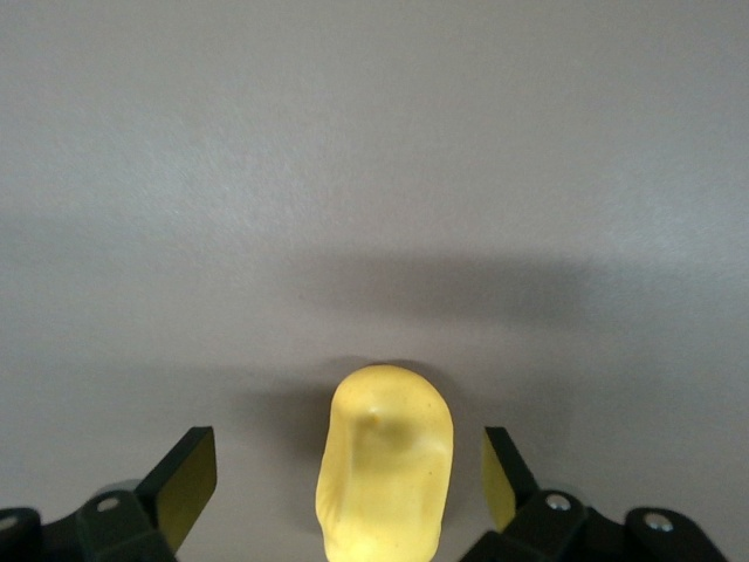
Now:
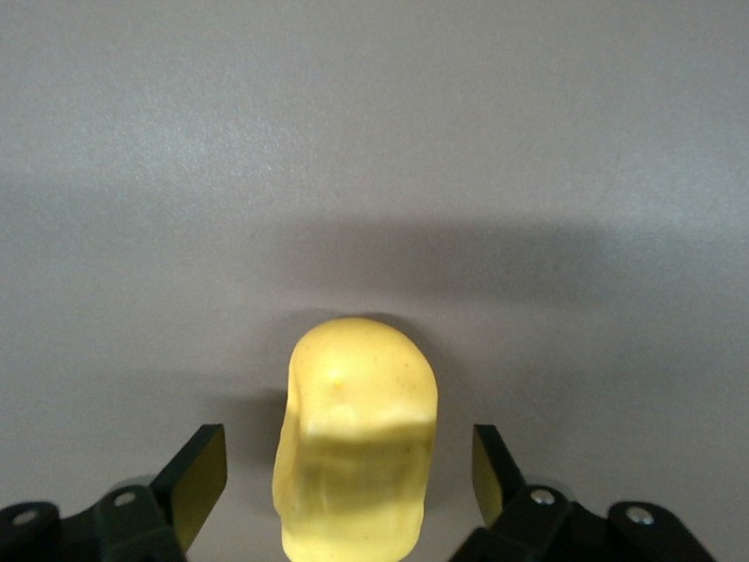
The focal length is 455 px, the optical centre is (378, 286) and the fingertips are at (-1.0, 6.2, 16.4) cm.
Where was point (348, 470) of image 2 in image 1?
[381, 489]
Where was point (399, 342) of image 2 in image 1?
[422, 386]
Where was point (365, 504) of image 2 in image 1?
[396, 517]
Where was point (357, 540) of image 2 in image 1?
[389, 547]
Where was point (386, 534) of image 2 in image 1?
[413, 543]
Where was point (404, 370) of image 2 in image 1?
[427, 409]
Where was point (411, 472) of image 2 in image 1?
[432, 491]
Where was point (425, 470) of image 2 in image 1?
[444, 490]
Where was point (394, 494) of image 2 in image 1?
[419, 510]
